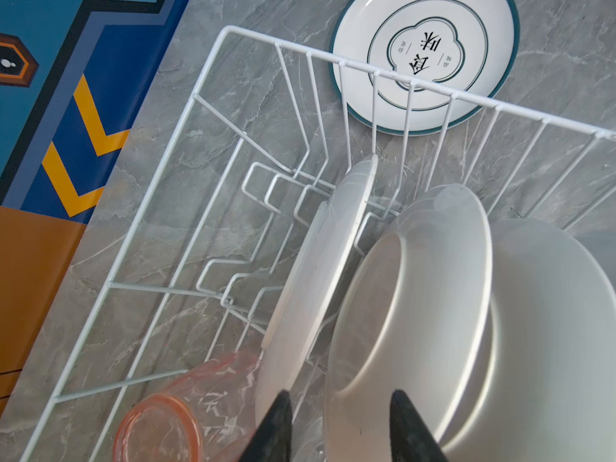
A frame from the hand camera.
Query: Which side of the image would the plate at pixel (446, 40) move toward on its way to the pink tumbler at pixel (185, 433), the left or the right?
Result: Left.
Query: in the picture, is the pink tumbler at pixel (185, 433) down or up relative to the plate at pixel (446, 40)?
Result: Down.
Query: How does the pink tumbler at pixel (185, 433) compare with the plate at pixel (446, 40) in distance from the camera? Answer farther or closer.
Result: Closer.
